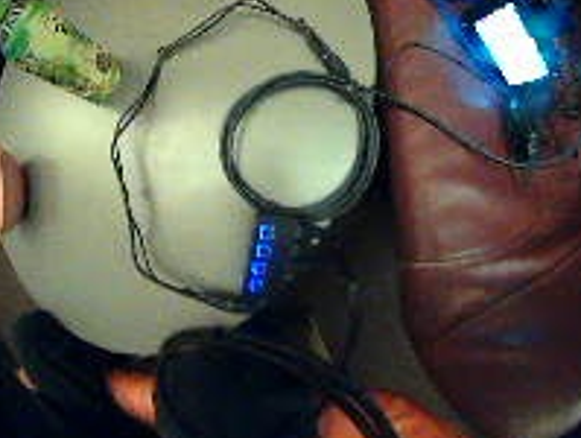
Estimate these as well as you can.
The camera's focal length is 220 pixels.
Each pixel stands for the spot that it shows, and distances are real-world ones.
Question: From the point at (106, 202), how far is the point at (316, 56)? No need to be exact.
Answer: About 32 cm apart.

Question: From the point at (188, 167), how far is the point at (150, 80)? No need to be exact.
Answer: About 12 cm apart.

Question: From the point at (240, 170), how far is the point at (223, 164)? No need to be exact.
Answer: About 2 cm apart.

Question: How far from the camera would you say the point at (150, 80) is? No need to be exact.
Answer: Roughly 20 cm.

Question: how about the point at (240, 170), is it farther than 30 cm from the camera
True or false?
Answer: False.

